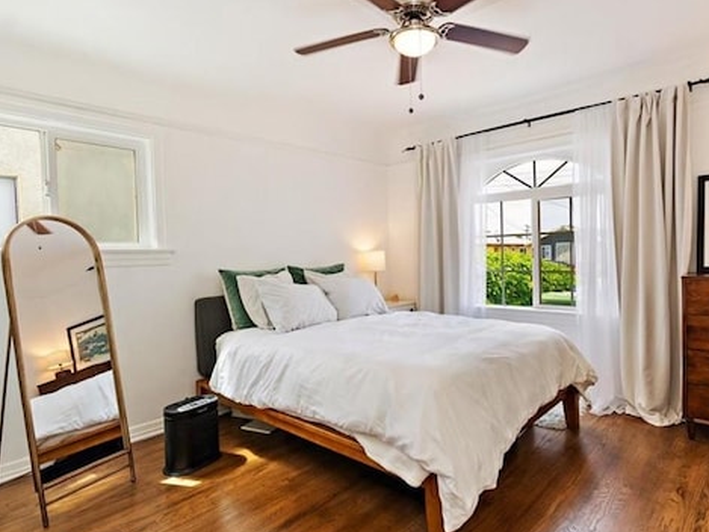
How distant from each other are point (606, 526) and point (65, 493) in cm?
272

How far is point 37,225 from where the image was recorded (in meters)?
2.50

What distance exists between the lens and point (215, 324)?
3.42 metres

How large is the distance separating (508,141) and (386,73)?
1.35 metres

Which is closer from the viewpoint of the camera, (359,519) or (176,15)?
(359,519)

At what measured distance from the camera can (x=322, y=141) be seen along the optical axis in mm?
4350

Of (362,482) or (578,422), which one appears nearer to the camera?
(362,482)

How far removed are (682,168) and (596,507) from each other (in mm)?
2313

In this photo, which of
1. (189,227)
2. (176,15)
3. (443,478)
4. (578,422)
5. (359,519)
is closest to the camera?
(443,478)

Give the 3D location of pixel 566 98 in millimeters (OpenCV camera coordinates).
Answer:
(1760, -1382, 3494)

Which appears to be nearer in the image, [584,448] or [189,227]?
[584,448]

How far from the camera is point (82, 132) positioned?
3.08m

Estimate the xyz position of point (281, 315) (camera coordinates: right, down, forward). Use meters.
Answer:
(-0.50, 0.35, 3.13)

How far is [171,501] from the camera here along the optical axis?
234 centimetres

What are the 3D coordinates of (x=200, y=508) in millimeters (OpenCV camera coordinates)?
(-766, 1221, 2248)

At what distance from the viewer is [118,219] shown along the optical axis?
128 inches

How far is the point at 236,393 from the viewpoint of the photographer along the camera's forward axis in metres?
2.90

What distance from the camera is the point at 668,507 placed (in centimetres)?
196

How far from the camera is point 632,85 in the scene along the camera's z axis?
3.12 metres

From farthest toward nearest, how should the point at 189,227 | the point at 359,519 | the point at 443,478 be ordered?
the point at 189,227 → the point at 359,519 → the point at 443,478

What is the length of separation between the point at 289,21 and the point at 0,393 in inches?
108

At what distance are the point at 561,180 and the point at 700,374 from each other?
1.87m

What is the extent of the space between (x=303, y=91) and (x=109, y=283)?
80.6 inches
